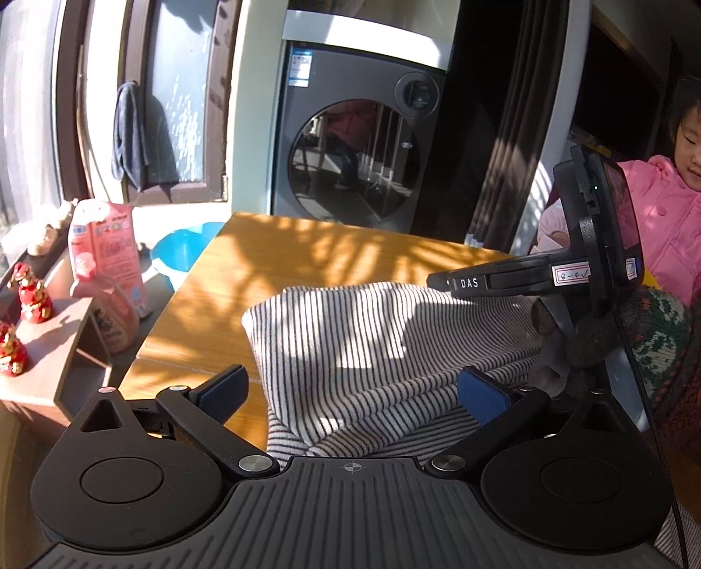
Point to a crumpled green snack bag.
I can't spot any crumpled green snack bag.
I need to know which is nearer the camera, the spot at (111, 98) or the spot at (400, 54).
The spot at (111, 98).
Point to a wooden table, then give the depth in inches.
(285, 258), 13.5 inches
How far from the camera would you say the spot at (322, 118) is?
About 41.0 inches.
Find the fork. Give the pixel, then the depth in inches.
No fork in view, so I can't say.
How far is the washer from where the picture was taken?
About 44.9 inches.
